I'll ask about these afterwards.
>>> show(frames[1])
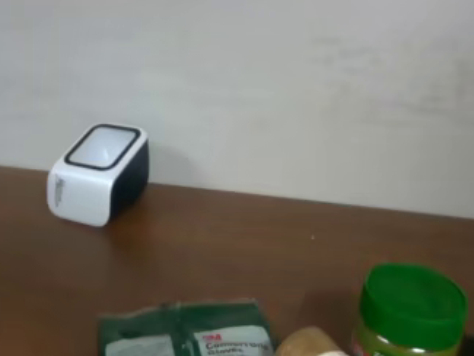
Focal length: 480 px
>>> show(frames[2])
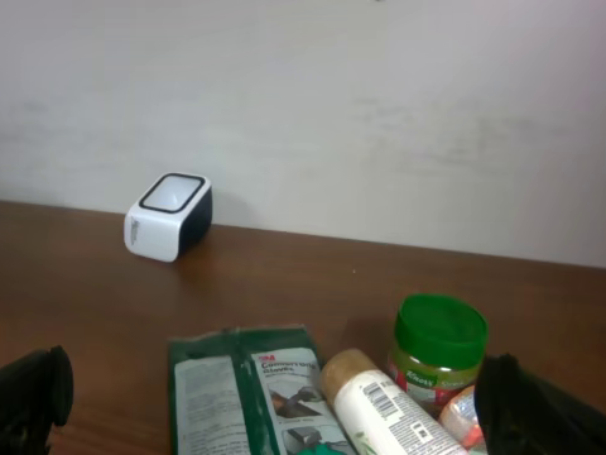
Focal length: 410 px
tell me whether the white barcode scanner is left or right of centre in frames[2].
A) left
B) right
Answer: A) left
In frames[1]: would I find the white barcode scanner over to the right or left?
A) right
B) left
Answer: B) left
